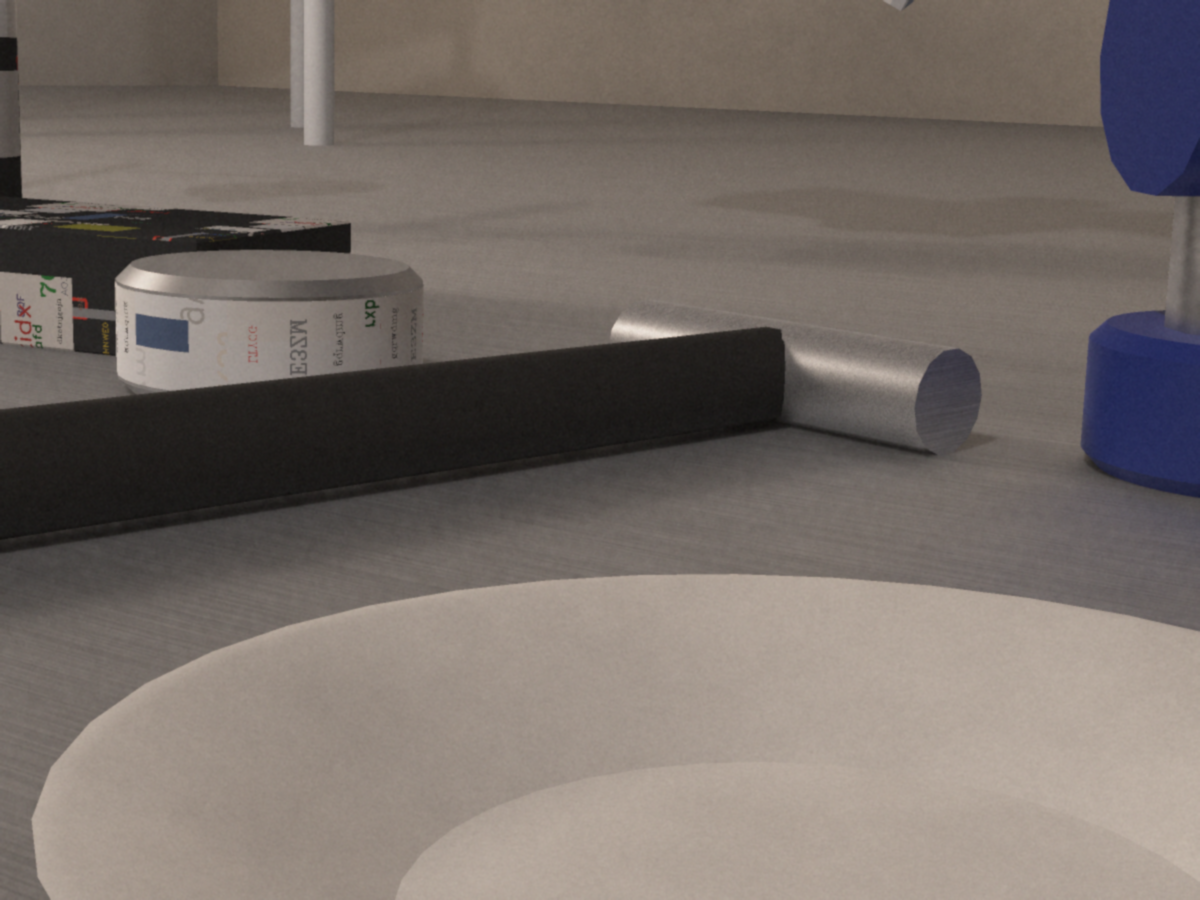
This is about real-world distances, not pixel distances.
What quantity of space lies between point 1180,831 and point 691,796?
6.0 centimetres

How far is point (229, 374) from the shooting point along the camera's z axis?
1.703 feet

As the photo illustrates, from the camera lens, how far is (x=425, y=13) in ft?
12.072

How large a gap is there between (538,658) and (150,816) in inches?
3.03

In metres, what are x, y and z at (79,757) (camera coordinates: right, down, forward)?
(-0.056, 0.033, 0.215)

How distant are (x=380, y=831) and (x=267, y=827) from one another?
0.054 ft

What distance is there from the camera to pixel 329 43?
1.833 meters

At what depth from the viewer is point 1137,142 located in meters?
0.468

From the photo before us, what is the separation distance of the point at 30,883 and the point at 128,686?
72 millimetres

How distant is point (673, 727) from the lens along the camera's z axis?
0.269 m

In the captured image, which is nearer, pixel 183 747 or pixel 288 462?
pixel 183 747

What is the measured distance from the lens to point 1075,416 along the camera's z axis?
0.553 meters

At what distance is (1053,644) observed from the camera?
0.912 ft

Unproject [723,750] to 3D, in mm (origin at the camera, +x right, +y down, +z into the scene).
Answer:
(17, 40, 267)

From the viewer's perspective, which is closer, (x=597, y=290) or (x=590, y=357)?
(x=590, y=357)

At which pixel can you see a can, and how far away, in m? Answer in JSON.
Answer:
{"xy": [263, 317], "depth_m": 0.516}

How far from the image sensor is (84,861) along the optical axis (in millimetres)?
190

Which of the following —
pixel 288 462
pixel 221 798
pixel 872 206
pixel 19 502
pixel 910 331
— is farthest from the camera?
pixel 872 206
